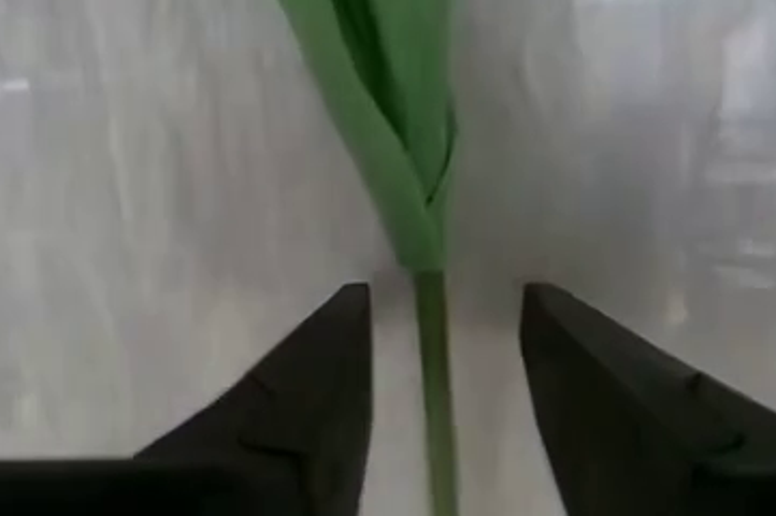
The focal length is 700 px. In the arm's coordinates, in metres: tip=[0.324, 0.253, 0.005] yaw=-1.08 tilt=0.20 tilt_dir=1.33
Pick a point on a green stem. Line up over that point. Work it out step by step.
Green stem: at (428, 280)
Spot straight below the gripper: (450, 308)
Gap right in the image ≈ -0.003 m
Gap up in the image ≈ 0.004 m
Image right, in the arm's axes = (cos(yaw), sin(yaw)) = (cos(-1.08), sin(-1.08)) = (0.471, -0.882)
Image up, in the arm's axes = (-sin(yaw), cos(yaw)) = (0.882, 0.471)
Move = gap right × image right + gap up × image up = -0.003 × (0.471, -0.882) + 0.004 × (0.882, 0.471) = (0.002, 0.005) m
New position = tip + move = (0.324, 0.253) + (0.002, 0.005) = (0.326, 0.258) m
Length of the move = √(0.002² + 0.005²) = 0.005 m
Lined up to begin with (within 0.02 m)? 0.005 < 0.02, so yes
